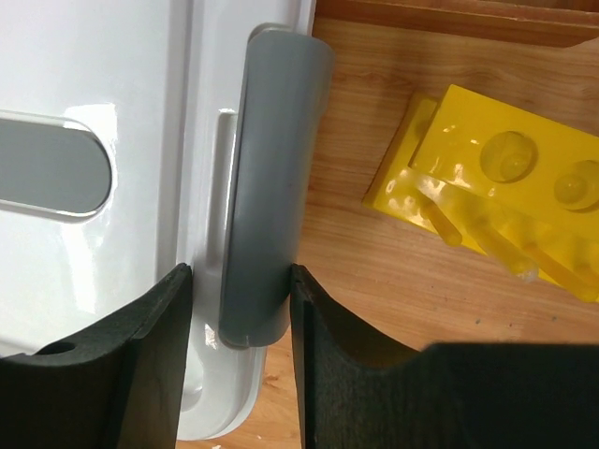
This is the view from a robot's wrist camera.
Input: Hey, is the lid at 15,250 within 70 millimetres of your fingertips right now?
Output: no
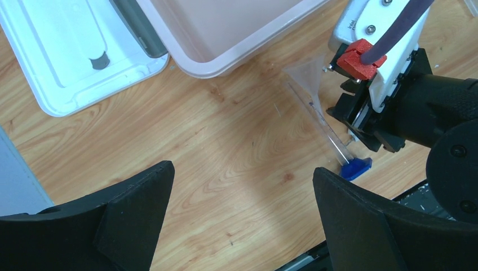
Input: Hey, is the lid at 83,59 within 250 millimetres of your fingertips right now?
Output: no
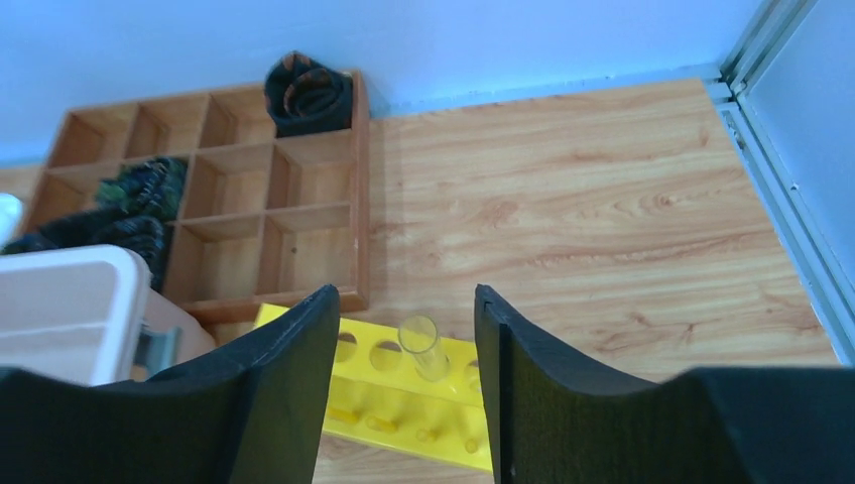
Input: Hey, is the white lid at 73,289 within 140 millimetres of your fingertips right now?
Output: no
